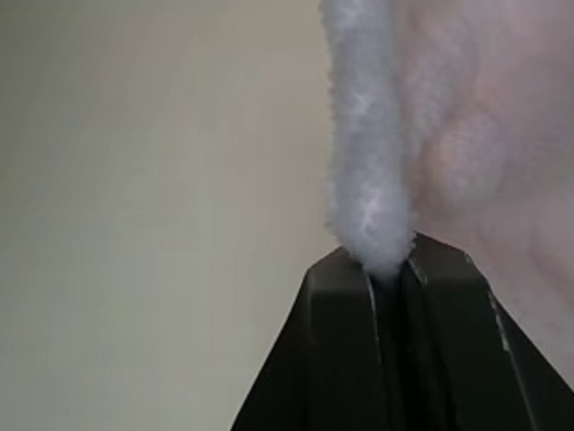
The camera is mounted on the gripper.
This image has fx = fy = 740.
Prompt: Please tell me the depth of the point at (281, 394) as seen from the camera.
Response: approximately 0.070 m

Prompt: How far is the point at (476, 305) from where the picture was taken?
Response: approximately 0.072 m

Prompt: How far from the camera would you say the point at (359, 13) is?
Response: approximately 0.088 m

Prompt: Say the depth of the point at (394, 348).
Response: approximately 0.076 m

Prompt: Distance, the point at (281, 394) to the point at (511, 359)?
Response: approximately 0.022 m

